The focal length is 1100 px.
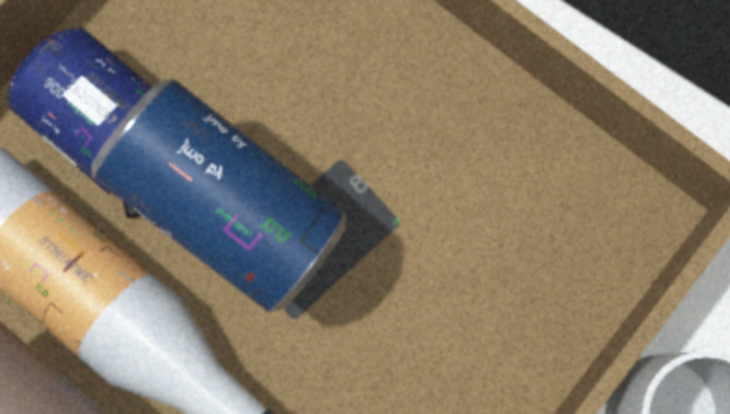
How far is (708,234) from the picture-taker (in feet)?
1.91

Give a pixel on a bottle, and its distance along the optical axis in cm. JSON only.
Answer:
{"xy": [95, 299], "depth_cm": 60.0}

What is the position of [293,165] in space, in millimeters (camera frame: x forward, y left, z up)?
(667, 43, 26)

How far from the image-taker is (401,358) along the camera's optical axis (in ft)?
2.12

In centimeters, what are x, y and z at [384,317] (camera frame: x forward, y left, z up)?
(65.1, -1.2, -6.5)

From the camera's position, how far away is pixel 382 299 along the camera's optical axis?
652 mm

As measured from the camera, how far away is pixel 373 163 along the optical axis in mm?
665

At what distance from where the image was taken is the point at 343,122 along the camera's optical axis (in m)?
0.67

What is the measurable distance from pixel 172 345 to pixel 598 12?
1112 millimetres

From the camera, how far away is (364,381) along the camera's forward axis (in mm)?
646

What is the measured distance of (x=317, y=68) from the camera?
0.68 metres

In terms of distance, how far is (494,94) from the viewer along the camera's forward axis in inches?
26.28
